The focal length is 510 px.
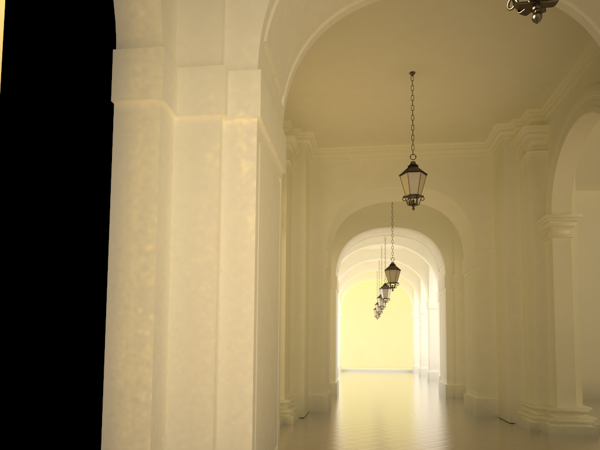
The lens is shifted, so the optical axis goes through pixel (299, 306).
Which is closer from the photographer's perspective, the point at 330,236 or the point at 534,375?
the point at 534,375

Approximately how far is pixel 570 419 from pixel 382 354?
29116 millimetres

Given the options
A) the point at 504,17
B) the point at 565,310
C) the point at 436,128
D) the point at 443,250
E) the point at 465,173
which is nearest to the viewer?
the point at 504,17

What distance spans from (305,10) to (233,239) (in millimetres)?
2704

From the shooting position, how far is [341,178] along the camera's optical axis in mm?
12964

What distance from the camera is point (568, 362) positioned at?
997 cm

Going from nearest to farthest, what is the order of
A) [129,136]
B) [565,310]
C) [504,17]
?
1. [129,136]
2. [504,17]
3. [565,310]

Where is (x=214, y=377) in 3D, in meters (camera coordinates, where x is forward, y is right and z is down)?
(4.19, -0.70, 0.57)

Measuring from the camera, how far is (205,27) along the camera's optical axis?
14.5 feet

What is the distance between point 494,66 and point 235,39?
639 cm

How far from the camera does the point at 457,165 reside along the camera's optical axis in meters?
12.6

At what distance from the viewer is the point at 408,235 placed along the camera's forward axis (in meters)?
18.1

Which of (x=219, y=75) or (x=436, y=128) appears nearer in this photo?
(x=219, y=75)

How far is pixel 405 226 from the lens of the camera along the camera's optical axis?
1717cm

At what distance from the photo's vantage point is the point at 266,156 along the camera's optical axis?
484 centimetres

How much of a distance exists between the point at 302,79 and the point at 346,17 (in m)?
1.95

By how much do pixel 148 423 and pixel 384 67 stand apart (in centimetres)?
783

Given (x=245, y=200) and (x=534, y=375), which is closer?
(x=245, y=200)

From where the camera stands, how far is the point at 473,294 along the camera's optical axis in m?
12.6

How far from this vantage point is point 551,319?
1023 centimetres

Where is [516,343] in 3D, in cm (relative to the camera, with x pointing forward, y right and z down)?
(1118, 472, 80)

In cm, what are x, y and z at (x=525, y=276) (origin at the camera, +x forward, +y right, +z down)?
(1107, 486, -66)

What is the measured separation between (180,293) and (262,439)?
1518 mm
